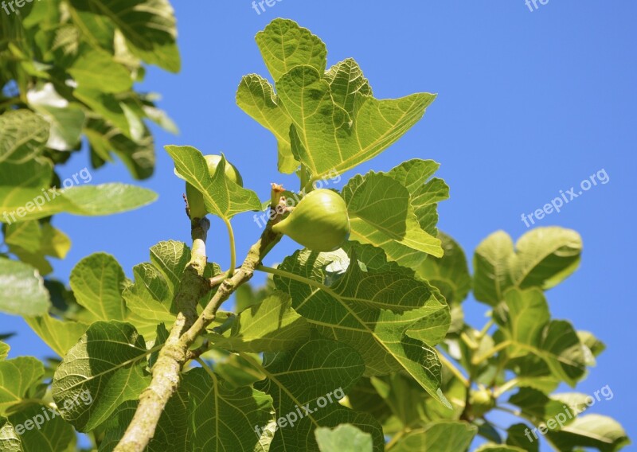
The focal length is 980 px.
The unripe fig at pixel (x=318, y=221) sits 0.564 m from the camera.
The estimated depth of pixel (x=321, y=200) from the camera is 0.570 m.
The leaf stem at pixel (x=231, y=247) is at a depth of 0.613 m.
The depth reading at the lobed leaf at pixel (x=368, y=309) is 0.608 m.
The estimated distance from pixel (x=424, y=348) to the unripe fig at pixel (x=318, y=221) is 0.111 m.
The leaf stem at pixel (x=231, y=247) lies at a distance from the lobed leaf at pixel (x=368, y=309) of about 0.094 m.
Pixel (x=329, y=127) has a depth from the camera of 0.607 m.
